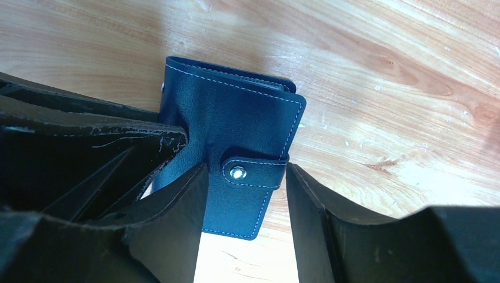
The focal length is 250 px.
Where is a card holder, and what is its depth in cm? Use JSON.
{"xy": [236, 108], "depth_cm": 13.7}
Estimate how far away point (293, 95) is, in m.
0.136
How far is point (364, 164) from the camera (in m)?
0.181
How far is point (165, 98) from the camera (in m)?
0.136
